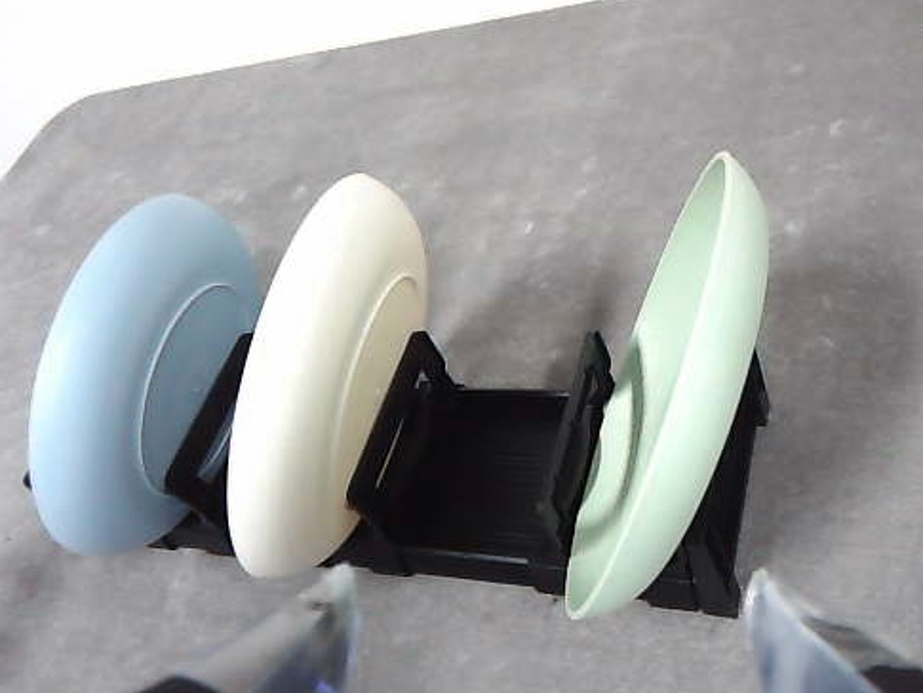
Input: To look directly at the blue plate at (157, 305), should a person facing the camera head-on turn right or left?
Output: Right
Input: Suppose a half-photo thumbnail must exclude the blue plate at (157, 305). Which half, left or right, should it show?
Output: Right
